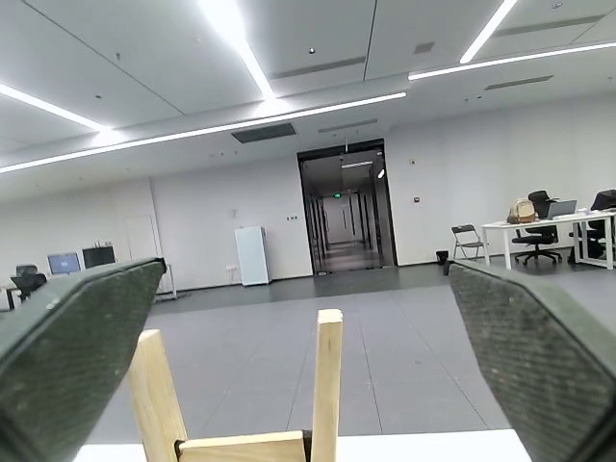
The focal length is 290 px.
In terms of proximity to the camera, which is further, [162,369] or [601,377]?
[162,369]

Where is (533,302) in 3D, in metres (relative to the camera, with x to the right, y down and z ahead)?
(0.050, 0.012, 0.064)

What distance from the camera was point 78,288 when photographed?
6.6 centimetres

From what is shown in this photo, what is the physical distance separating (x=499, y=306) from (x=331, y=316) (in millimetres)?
129

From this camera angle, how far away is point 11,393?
0.173 feet

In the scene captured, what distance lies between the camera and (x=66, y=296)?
0.064m

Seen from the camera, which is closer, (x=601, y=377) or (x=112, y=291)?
(x=601, y=377)

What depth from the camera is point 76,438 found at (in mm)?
68

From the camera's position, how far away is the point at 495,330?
2.98 inches

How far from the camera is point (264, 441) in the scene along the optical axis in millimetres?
246

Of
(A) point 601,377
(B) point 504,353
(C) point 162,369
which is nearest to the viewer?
(A) point 601,377

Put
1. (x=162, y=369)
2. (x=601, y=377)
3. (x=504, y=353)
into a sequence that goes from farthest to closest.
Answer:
(x=162, y=369) > (x=504, y=353) > (x=601, y=377)

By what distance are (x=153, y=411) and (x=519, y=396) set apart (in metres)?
0.266

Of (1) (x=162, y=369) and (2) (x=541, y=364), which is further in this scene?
(1) (x=162, y=369)

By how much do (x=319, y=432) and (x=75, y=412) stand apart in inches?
6.98

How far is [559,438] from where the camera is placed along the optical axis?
60mm

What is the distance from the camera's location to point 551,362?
0.062 m

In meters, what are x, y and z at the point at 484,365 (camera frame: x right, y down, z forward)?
(0.049, 0.033, 0.081)

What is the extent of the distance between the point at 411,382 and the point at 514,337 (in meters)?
1.837

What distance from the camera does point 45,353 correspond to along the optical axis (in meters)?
0.059

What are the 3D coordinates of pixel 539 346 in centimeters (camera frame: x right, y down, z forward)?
(5.1, 2.2, 6.4)

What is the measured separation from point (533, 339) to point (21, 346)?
0.105 m
